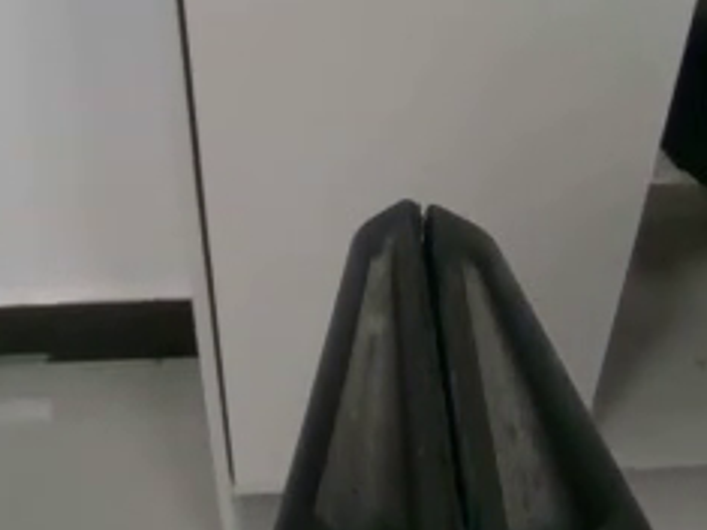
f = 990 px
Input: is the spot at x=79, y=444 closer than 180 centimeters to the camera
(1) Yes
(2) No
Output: (1)
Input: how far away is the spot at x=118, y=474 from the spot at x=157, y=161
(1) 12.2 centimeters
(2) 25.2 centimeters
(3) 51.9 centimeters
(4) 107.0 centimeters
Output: (2)
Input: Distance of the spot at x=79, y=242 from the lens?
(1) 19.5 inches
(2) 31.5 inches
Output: (2)
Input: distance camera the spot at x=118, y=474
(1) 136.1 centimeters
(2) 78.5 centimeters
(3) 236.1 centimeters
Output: (2)
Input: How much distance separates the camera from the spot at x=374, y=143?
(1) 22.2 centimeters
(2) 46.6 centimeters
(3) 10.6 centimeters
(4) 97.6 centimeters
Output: (2)
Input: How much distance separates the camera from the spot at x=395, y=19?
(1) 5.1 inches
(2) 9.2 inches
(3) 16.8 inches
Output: (3)
